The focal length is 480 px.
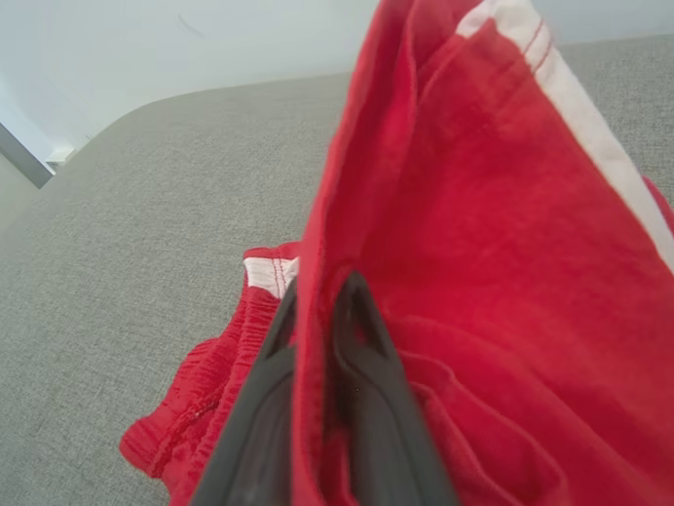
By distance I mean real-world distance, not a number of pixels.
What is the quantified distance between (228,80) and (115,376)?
0.489 meters

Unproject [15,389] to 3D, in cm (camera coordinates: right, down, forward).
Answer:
(-15.8, 6.7, 23.8)

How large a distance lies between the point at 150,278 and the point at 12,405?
86mm

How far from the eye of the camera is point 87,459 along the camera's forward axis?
0.196m

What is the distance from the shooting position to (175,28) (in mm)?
586

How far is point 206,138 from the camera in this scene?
0.326 m

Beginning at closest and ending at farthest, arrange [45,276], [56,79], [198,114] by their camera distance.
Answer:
[45,276] < [198,114] < [56,79]

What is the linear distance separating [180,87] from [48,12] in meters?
0.218

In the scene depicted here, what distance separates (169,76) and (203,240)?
49.5 centimetres

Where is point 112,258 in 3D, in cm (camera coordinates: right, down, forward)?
(-12.6, 0.3, 27.2)

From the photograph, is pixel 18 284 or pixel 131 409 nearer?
pixel 131 409

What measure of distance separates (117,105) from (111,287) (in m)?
0.603

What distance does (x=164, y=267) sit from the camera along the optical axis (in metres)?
0.248

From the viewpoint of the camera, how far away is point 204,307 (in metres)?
0.220

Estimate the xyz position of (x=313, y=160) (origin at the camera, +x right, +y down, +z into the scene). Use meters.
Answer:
(-0.013, -0.052, 0.267)

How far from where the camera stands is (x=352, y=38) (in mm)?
496

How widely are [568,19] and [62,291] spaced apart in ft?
1.421

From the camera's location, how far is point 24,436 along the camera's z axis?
217 mm

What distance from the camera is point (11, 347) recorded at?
0.845 feet

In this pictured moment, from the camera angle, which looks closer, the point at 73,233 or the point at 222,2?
the point at 73,233

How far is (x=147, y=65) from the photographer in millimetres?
661

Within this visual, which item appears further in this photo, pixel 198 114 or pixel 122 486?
pixel 198 114

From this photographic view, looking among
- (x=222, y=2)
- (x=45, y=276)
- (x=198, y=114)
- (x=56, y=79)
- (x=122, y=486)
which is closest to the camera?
(x=122, y=486)
